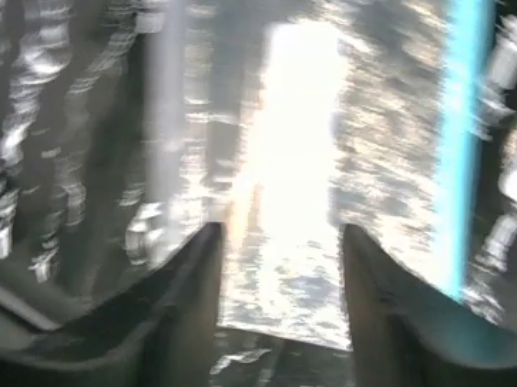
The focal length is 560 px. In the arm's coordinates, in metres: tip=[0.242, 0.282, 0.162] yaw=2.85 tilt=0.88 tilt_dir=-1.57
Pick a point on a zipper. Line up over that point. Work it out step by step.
Zipper: at (470, 73)
Where the gripper would land: (377, 190)
Offset right in the image ≈ 0.045 m
Offset up in the image ≈ 0.055 m
Image right, in the arm's axes = (cos(yaw), sin(yaw)) = (cos(2.85), sin(2.85)) = (-0.958, 0.287)
Image up, in the arm's axes = (-sin(yaw), cos(yaw)) = (-0.287, -0.958)
Move = offset right * image right + offset up * image up = 0.045 * (-0.958, 0.287) + 0.055 * (-0.287, -0.958) = (-0.059, -0.040) m
Goal = tip + move = (0.242, 0.282) + (-0.059, -0.040) = (0.183, 0.242) m
Length of the move = sqrt((-0.059)^2 + (-0.040)^2) = 0.071 m
Lined up already (within 0.02 m)? 0.071 >= 0.02, so no
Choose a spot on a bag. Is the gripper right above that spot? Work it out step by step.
Bag: at (304, 88)
Where the gripper would land: (377, 190)
Offset right in the image ≈ -0.037 m
Offset up in the image ≈ 0.051 m
Image right, in the arm's axes = (cos(yaw), sin(yaw)) = (cos(2.85), sin(2.85)) = (-0.958, 0.287)
Image up, in the arm's axes = (-sin(yaw), cos(yaw)) = (-0.287, -0.958)
Move = offset right * image right + offset up * image up = -0.037 * (-0.958, 0.287) + 0.051 * (-0.287, -0.958) = (0.021, -0.059) m
Goal = tip + move = (0.242, 0.282) + (0.021, -0.059) = (0.263, 0.223) m
Length of the move = sqrt(0.021^2 + (-0.059)^2) = 0.063 m
Lined up (within 0.02 m)? 0.063 >= 0.02, so no
